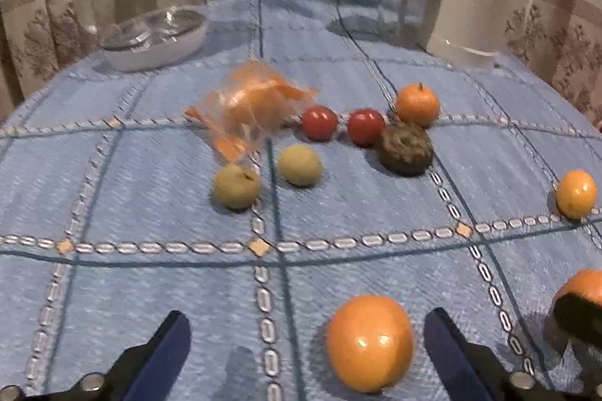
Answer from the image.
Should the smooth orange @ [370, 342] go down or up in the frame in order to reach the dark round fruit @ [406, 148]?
up

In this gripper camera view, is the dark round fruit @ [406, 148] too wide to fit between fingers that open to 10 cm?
no

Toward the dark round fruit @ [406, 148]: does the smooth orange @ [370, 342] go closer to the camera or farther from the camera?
farther

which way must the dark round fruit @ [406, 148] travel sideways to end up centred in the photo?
left

